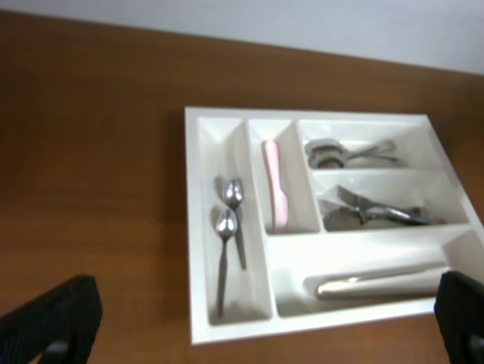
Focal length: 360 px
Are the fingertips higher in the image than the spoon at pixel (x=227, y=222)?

No.

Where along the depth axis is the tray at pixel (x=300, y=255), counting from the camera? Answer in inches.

18.4 inches from the camera.

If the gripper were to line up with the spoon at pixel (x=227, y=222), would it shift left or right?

Hmm, left.

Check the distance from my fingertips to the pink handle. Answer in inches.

About 16.7 inches.

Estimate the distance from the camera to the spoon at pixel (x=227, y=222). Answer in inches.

The spoon at pixel (x=227, y=222) sits about 18.4 inches away.

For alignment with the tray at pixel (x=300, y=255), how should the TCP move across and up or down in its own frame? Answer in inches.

To center the tray at pixel (x=300, y=255) on the tool axis, the gripper moves 1.5 inches right and 9.4 inches down.

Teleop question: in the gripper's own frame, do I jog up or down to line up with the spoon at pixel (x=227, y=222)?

For pointing at the spoon at pixel (x=227, y=222), the required vertical shift in the gripper's own frame is down.

